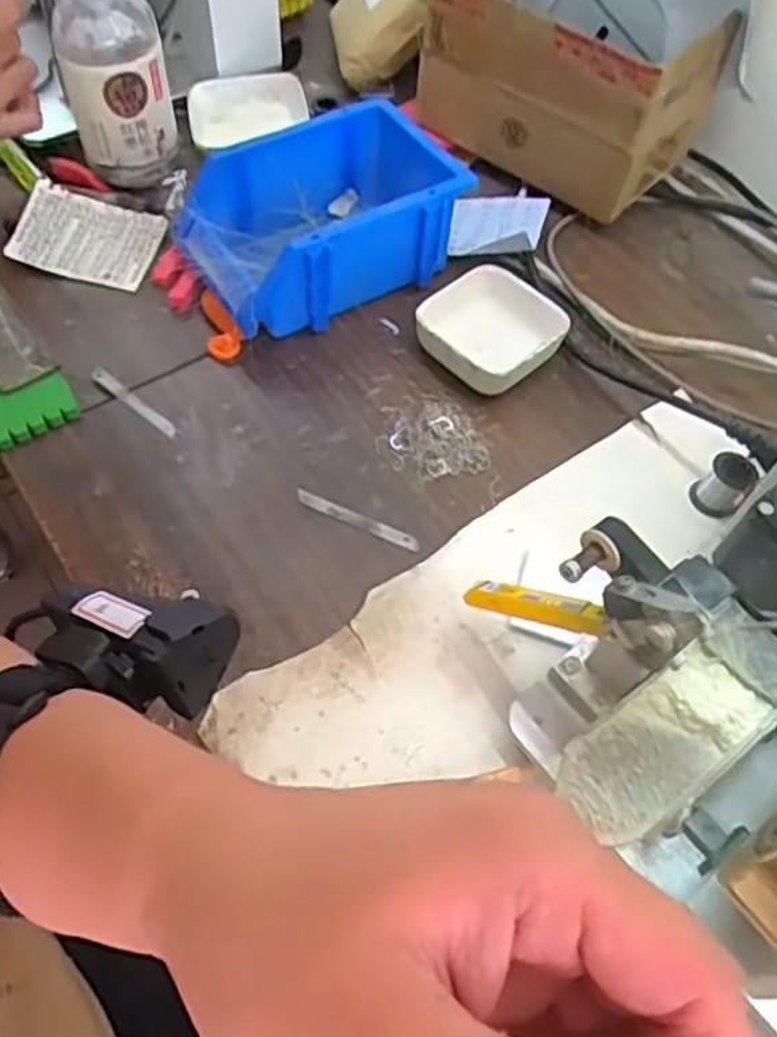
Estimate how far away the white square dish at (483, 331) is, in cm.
55.2
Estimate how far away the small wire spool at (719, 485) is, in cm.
48.0
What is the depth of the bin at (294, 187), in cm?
58.1
